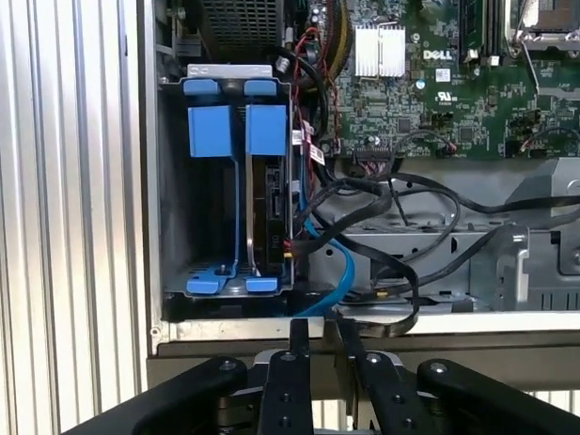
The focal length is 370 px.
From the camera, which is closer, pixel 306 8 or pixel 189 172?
pixel 189 172

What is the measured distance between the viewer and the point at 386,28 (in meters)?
0.33

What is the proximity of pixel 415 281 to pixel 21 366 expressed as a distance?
36.4 cm

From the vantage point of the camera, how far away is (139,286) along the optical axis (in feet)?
1.15

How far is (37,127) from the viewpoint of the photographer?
13.39 inches

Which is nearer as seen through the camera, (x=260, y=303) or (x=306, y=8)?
(x=260, y=303)

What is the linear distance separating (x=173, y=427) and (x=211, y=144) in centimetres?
14.2

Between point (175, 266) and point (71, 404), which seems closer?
point (175, 266)

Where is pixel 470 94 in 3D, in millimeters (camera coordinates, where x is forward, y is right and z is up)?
(338, 165, 113)

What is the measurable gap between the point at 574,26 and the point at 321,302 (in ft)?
1.16

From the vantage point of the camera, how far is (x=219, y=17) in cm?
24.3

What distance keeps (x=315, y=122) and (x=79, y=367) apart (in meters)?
0.31

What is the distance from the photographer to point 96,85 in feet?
1.13

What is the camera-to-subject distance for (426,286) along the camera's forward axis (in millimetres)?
260

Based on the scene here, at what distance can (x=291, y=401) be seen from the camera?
0.275ft

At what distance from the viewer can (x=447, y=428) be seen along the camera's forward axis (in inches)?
3.61

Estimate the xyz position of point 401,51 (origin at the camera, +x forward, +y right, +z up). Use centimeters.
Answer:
(32.6, 9.8, 14.6)

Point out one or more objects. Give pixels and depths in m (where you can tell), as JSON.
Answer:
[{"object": "blue wire", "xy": [348, 268]}, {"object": "disk", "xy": [267, 207], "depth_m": 0.203}]
